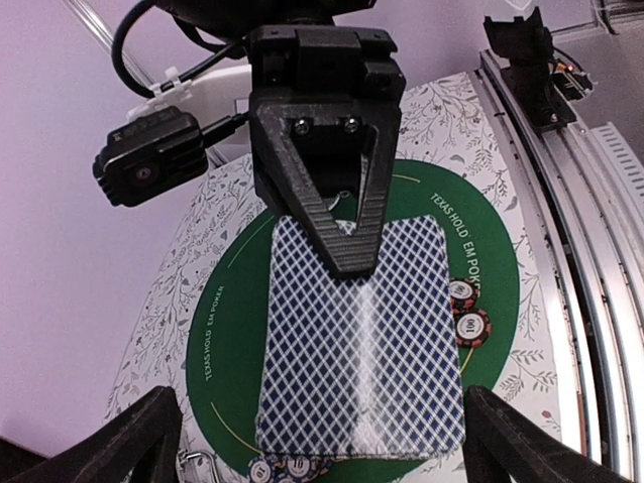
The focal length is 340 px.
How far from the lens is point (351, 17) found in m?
0.583

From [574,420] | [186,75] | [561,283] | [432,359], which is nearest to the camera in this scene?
[432,359]

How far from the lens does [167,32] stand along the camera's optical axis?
63.6 centimetres

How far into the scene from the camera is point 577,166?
34.1 cm

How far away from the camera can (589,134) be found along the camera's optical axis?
34.6 centimetres

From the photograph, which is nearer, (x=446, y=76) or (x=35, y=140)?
(x=35, y=140)

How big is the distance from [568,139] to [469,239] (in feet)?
0.678

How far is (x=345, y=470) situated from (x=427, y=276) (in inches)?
10.33

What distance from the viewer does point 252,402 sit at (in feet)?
1.243

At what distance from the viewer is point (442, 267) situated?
11.6cm

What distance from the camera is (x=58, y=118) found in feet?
1.741

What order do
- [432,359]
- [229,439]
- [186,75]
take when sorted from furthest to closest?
[229,439] > [186,75] > [432,359]

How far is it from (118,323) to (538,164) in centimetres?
77.8

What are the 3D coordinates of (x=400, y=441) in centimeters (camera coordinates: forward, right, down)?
(8.7, 2.3, 5.8)

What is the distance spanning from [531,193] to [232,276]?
46.1 cm

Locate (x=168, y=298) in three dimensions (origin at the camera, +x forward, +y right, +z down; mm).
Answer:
(620, -300, 113)

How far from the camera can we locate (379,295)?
11.6 centimetres

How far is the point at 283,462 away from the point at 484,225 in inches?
13.28

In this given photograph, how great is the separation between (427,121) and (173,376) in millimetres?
589

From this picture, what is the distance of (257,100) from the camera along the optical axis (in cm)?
13.5

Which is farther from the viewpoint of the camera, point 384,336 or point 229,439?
point 229,439

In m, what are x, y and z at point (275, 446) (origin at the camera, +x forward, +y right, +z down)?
(0.088, -0.014, 0.060)

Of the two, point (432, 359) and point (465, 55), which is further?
point (465, 55)
